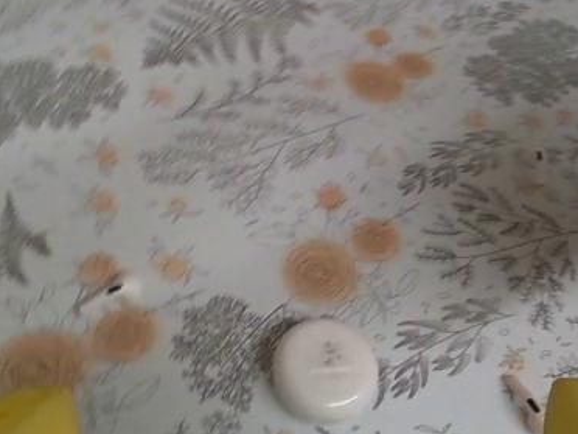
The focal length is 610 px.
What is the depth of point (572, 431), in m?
0.09
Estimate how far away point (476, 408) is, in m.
0.29
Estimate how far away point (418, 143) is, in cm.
41.0
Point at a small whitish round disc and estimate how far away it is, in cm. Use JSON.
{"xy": [323, 369], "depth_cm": 27.3}
